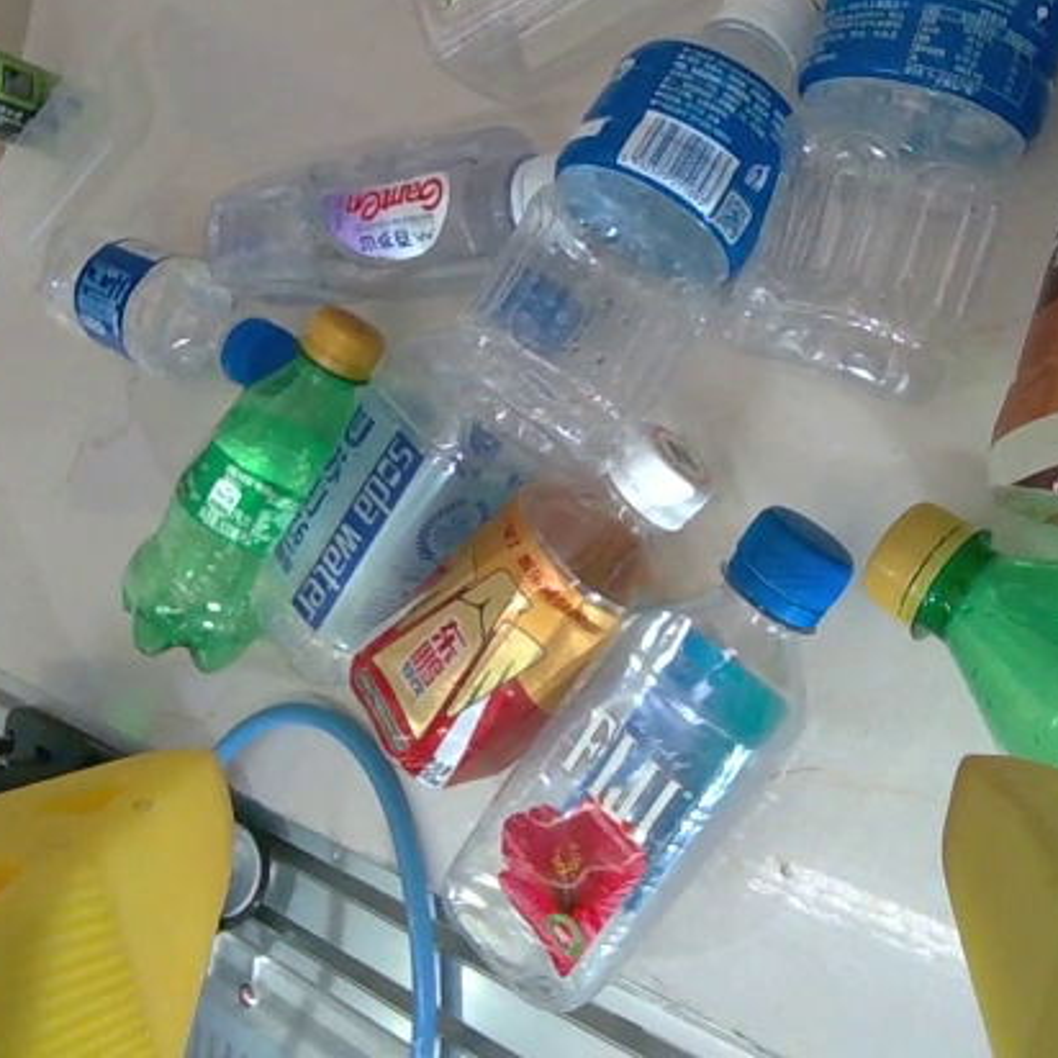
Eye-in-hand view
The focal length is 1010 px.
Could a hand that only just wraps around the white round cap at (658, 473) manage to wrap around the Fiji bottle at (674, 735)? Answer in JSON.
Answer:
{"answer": "no"}
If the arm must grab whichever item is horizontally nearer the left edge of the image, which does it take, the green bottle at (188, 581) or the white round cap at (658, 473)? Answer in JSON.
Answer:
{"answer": "the green bottle"}
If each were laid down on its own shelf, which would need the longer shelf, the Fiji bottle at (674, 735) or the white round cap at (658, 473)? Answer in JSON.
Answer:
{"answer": "the Fiji bottle"}
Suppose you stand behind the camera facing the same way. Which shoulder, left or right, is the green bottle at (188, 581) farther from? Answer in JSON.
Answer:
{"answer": "right"}
